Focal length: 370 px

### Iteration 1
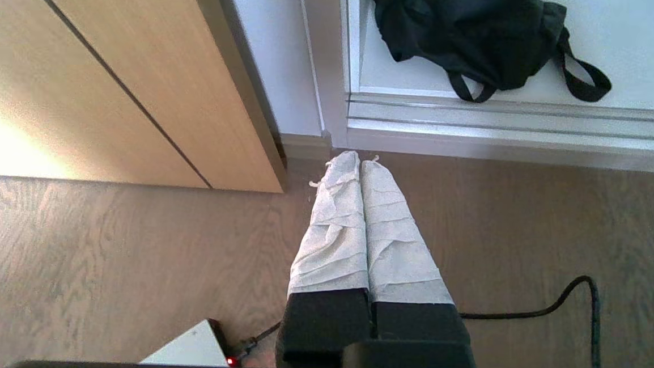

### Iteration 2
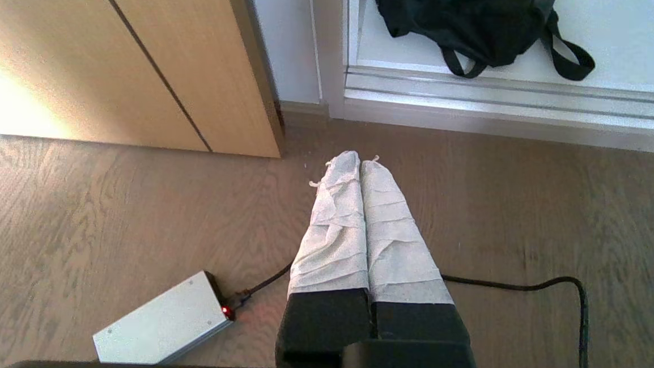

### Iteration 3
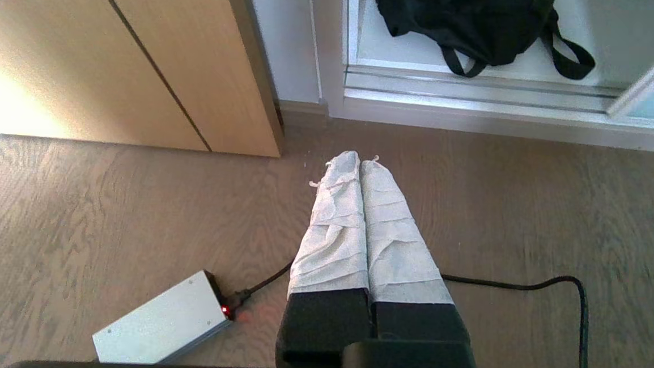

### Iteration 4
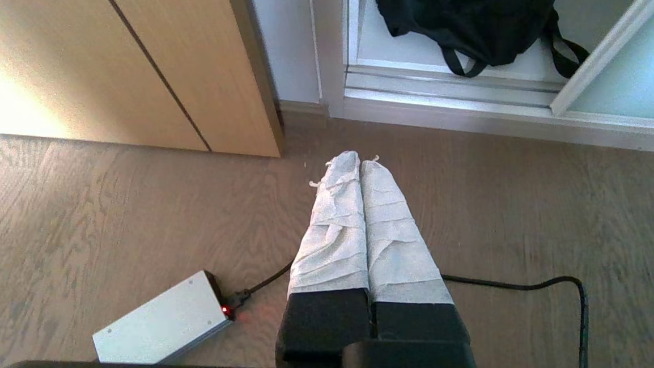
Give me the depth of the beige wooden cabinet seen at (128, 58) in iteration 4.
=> Approximately 54.7cm.
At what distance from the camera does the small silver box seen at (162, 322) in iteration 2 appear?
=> The small silver box seen at (162, 322) in iteration 2 sits about 63.0cm away.
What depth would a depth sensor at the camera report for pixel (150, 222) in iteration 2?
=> Its depth is about 76.5cm.
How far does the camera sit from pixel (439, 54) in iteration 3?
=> About 82.1cm.
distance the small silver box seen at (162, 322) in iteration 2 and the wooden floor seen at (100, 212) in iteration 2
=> It's about 30.8cm.
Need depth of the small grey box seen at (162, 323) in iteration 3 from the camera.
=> About 62.9cm.
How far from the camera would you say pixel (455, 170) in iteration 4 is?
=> I'd estimate 78.9cm.
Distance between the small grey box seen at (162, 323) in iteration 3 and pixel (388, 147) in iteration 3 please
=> Just about 56.0cm.
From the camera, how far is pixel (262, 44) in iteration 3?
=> 64.7cm.
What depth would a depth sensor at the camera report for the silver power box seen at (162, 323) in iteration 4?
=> The silver power box seen at (162, 323) in iteration 4 sits about 62.8cm away.
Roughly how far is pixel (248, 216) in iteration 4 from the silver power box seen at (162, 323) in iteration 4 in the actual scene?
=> Roughly 24.9cm in a straight line.
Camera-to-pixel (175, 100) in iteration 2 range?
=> Its depth is about 63.6cm.
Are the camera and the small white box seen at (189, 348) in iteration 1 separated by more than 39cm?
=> yes
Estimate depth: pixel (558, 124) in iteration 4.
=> Close to 76.7cm.
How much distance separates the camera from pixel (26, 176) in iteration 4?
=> Roughly 82.1cm.
